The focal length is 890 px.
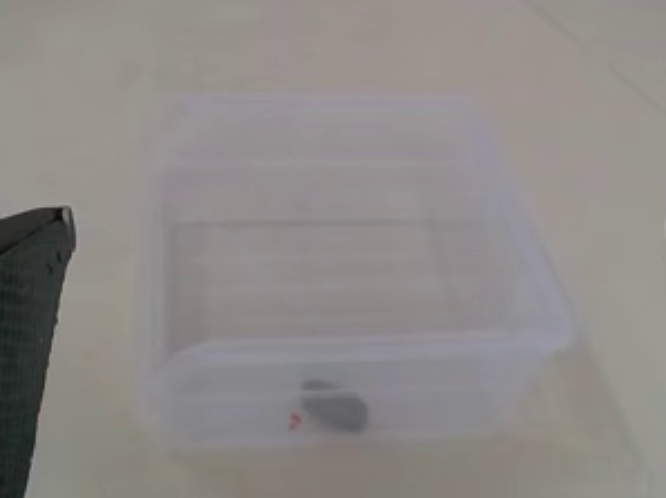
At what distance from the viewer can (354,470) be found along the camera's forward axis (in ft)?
0.798

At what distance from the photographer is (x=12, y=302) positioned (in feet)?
0.271

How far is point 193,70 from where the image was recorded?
36.5 centimetres

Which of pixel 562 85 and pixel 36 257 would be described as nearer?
pixel 36 257

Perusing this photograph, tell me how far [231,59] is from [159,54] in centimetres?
3.1

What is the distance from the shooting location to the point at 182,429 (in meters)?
0.238

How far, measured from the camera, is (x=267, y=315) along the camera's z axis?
0.275m

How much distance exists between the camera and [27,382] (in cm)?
8.7

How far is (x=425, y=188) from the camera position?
0.317 metres

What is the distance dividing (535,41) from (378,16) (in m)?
0.076

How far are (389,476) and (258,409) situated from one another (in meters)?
0.041

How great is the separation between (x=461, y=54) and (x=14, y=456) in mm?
345

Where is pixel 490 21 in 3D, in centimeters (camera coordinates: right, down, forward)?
(7.8, -11.2, 42.4)

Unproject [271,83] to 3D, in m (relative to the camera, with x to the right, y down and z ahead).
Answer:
(-0.025, -0.070, 0.365)

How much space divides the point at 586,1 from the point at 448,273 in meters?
0.226

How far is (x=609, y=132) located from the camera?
365 millimetres

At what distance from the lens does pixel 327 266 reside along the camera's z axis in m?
0.293

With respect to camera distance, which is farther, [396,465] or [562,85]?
[562,85]

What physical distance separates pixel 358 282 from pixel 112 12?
0.187m

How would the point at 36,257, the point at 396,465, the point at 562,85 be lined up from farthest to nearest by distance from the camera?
the point at 562,85 > the point at 396,465 > the point at 36,257

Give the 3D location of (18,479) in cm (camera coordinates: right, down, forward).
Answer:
(-3.0, 2.2, 8.6)

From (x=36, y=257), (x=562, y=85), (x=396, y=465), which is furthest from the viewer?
(x=562, y=85)

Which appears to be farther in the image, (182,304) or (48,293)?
(182,304)
